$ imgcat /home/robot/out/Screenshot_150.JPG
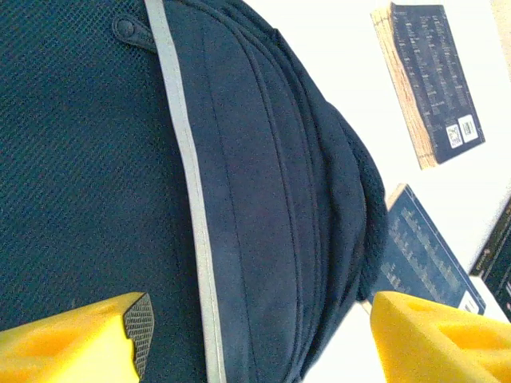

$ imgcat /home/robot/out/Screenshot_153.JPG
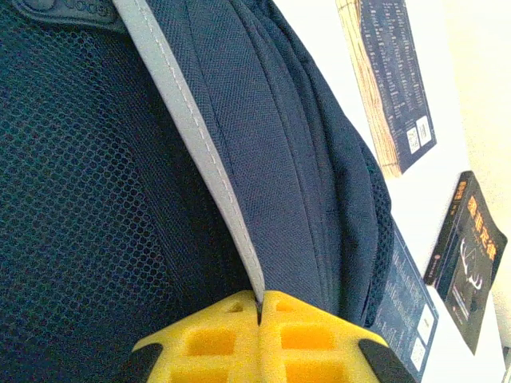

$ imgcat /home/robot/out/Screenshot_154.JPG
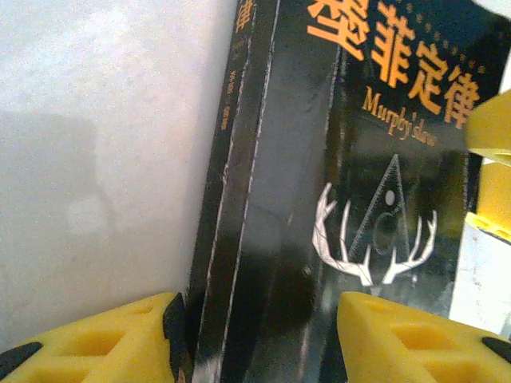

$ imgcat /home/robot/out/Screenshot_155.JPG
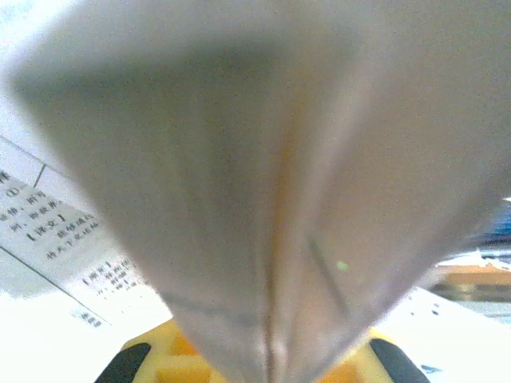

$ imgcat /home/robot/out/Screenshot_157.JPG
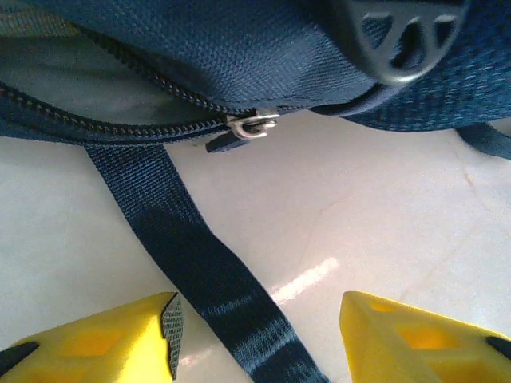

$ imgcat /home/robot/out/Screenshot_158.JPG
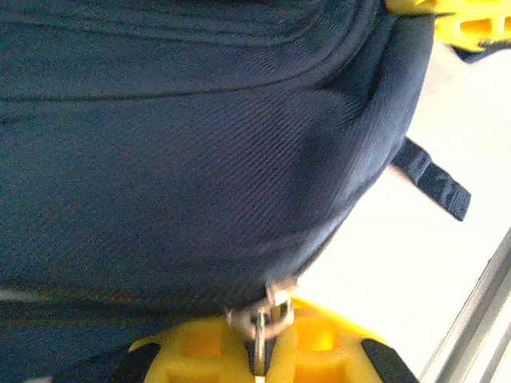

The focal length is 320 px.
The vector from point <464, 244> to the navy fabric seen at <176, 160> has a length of 0.230 metres.
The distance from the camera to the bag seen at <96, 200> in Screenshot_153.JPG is 0.096 metres.
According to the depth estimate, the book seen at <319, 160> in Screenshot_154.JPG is 0.096 metres from the camera.
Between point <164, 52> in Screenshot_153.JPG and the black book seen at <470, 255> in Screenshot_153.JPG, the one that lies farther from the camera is the black book seen at <470, 255> in Screenshot_153.JPG.
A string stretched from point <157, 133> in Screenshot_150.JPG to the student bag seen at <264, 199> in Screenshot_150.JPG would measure 0.064 metres.
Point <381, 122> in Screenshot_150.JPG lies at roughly 0.329 metres from the camera.
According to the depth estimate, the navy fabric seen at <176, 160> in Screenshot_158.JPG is 0.094 metres from the camera.
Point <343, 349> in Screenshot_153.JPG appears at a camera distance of 0.062 metres.
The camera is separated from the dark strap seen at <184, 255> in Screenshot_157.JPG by 0.116 metres.
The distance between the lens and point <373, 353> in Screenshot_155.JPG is 0.060 metres.
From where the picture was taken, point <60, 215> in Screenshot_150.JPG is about 0.124 metres away.
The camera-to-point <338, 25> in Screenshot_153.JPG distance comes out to 0.285 metres.
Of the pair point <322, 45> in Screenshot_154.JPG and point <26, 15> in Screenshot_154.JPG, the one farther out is point <322, 45> in Screenshot_154.JPG.
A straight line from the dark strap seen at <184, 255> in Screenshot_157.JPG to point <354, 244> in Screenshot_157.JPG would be 0.080 metres long.
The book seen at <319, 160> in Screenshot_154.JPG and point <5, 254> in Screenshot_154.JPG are 0.084 metres apart.
